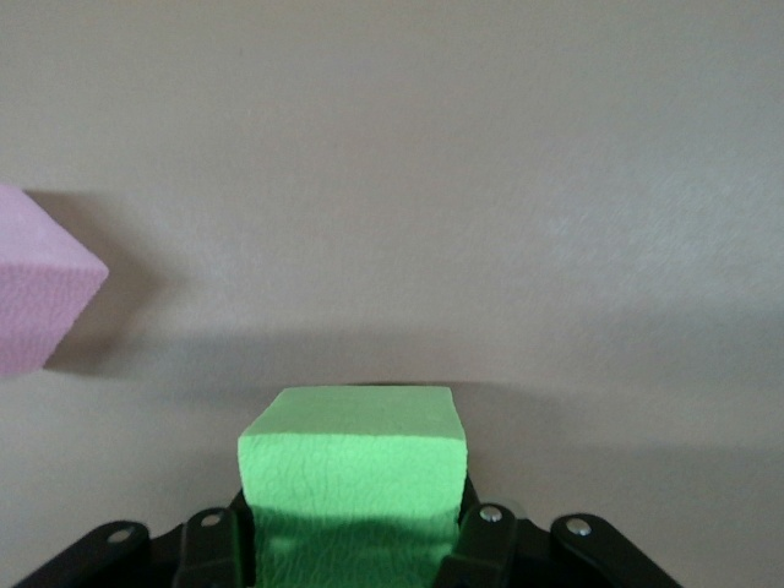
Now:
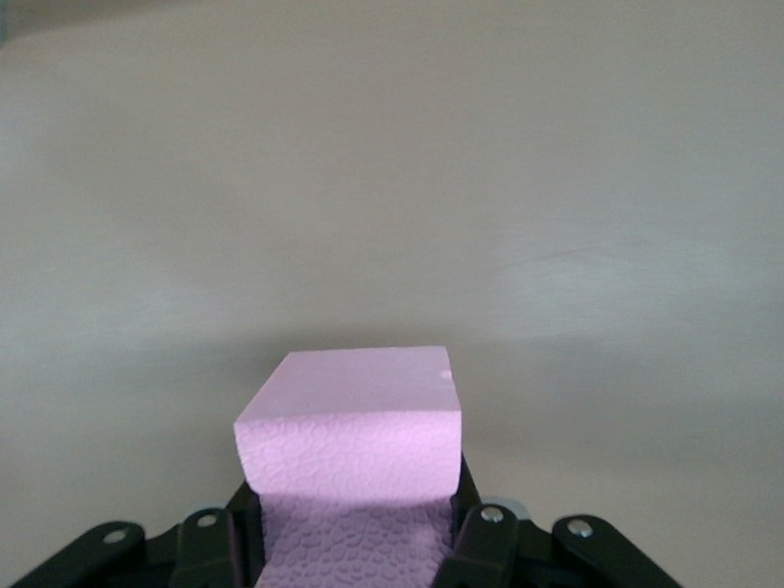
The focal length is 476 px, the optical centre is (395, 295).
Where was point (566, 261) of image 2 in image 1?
out of view
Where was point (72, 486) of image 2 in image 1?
[402, 228]
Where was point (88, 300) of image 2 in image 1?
out of view
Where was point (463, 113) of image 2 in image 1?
out of view
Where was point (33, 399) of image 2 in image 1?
[333, 94]
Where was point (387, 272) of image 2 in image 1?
out of view
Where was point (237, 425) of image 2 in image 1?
moved
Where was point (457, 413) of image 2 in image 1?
moved
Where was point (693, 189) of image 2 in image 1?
out of view
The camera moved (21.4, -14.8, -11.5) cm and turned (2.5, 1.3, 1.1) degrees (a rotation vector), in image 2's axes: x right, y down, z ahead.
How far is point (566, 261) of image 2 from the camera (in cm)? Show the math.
In image 1: out of view, so can't triangulate
Depth by eye ~ 28.6 cm
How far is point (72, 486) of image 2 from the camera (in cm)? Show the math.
In image 1: (402, 228)
Lens distortion: small
Without the rotation = (402, 228) rotated by (-2.5, -1.3, -1.1) degrees = (390, 249)
Shift in x = 390 - 72 = 318 px
Pixels from centre = 390 - 395 = -5 px
Depth = (focal length * move right - pixels from centre * move ahead) / shift = (476 * 21.4 - (-5) * (-11.5)) / 318 = (10186.4 - 57.5) / 318 = 10128.9 / 318 = 31.9 cm
